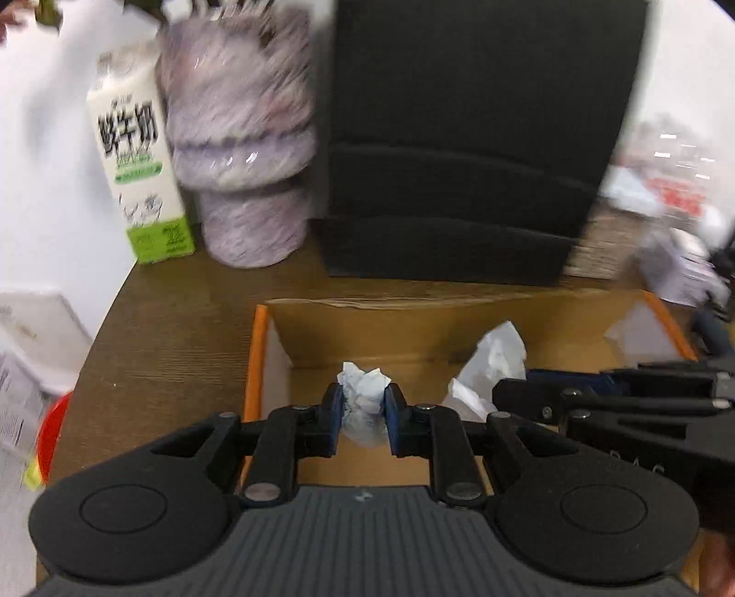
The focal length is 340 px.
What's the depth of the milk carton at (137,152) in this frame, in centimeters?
23.6 centimeters
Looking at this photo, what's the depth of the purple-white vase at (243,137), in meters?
0.216 meters
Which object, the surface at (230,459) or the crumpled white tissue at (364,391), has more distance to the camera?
The crumpled white tissue at (364,391)
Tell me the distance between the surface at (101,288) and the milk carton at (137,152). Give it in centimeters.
38.7 centimeters
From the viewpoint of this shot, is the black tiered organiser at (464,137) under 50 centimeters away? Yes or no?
Yes
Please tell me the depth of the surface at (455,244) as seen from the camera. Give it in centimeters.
30.6 centimeters
